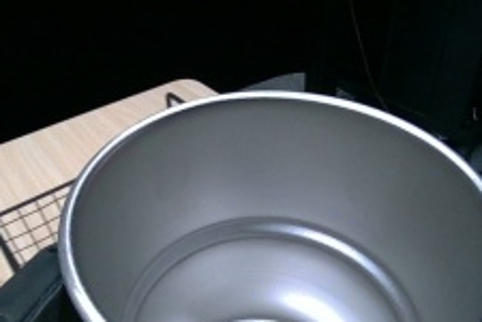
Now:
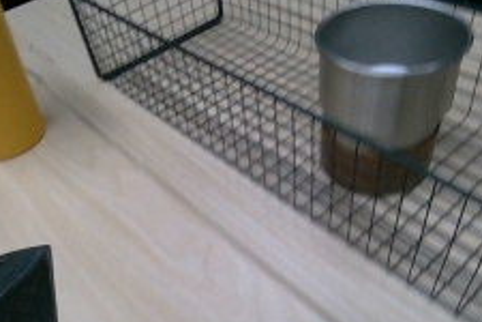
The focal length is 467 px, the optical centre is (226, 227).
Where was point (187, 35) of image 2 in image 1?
hidden
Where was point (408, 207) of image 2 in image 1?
out of view
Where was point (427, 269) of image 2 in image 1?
out of view
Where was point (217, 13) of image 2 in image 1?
hidden
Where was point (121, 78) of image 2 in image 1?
hidden
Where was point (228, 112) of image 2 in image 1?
out of view
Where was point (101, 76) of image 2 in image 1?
hidden
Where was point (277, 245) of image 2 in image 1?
out of view
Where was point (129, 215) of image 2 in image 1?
out of view
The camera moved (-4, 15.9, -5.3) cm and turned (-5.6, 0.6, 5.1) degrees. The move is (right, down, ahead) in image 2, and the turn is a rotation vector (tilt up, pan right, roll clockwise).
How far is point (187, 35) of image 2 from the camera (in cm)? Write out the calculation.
Same point in image 1: hidden, so can't triangulate
Estimated depth: about 45.2 cm
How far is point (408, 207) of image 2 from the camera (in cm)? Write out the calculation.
Same point in image 1: out of view, so can't triangulate
Estimated depth: about 27.5 cm
